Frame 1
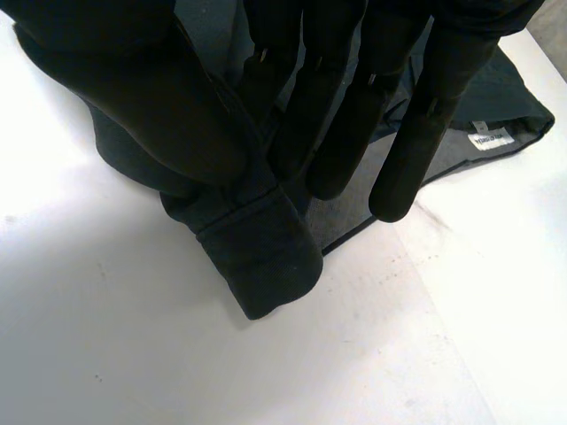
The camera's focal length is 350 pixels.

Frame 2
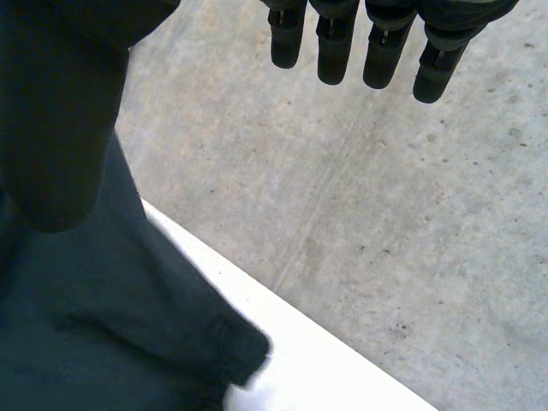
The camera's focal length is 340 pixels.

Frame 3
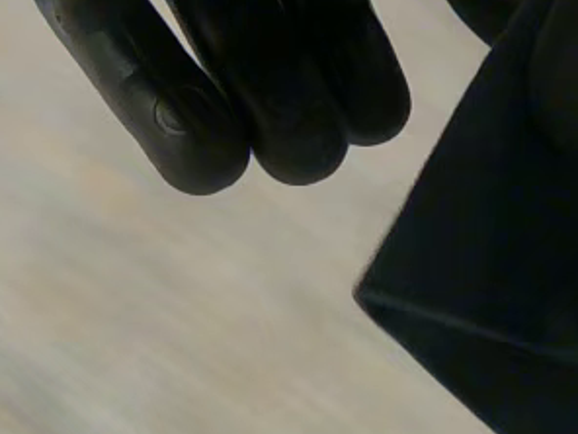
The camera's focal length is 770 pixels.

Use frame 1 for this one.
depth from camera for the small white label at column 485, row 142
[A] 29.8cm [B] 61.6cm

[A] 29.8cm

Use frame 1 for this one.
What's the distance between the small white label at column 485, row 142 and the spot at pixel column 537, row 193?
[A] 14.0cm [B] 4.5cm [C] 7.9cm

[C] 7.9cm

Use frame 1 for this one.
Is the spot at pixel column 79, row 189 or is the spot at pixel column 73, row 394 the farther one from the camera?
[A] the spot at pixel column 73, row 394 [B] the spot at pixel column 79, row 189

[B] the spot at pixel column 79, row 189

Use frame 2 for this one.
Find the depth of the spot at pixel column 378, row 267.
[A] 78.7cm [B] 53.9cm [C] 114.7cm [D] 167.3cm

[B] 53.9cm

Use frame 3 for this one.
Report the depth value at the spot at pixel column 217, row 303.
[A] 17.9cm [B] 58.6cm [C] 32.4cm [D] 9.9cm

[B] 58.6cm

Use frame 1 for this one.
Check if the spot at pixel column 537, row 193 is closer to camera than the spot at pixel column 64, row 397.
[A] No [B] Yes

[A] No

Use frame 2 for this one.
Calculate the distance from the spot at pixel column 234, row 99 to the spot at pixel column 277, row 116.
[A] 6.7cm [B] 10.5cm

[B] 10.5cm

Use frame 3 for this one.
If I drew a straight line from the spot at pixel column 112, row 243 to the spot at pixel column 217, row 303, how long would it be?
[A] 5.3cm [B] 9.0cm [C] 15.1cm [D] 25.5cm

[B] 9.0cm

